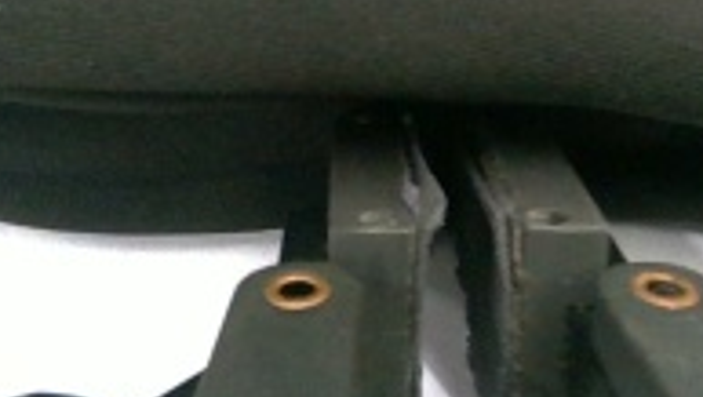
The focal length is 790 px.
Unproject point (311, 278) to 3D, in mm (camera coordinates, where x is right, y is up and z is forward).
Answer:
(-3, -7, 71)

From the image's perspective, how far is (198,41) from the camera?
0.272 ft

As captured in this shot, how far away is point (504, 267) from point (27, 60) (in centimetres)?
5.4

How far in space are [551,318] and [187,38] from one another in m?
0.046

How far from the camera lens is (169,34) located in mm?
83

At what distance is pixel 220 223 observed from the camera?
102mm

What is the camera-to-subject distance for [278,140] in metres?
0.098

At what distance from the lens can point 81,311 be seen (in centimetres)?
11.8

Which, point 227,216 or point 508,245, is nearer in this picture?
point 508,245

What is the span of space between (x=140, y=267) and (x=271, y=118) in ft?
0.102

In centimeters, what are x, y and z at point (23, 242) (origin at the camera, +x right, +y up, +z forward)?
(-4.3, -0.6, 10.5)

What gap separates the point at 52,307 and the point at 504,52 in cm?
7.7

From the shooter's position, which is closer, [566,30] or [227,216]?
[566,30]

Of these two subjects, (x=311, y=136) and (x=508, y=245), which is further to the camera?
(x=311, y=136)

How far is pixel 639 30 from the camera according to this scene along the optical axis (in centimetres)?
7.8

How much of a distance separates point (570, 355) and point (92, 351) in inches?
2.75

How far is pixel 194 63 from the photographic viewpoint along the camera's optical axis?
83mm

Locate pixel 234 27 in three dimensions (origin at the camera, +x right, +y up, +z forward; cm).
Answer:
(-1.2, 1.8, 8.2)

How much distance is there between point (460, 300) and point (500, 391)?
0.059 feet

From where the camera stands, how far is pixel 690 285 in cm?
7.0

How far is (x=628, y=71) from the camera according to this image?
3.10 inches
